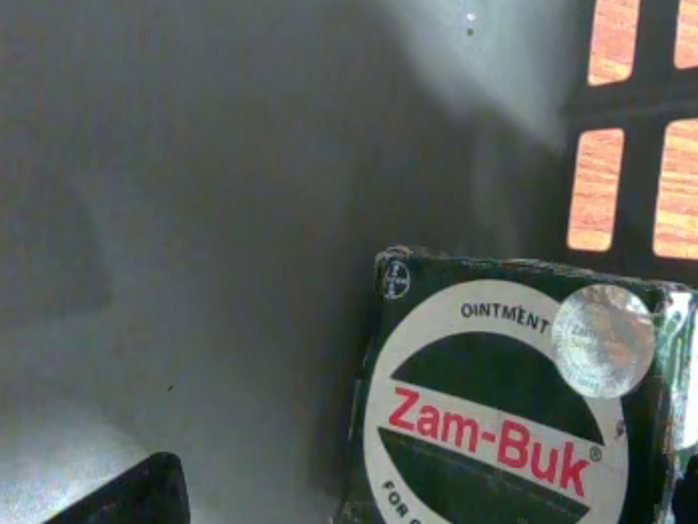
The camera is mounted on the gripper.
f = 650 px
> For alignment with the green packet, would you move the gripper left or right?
right
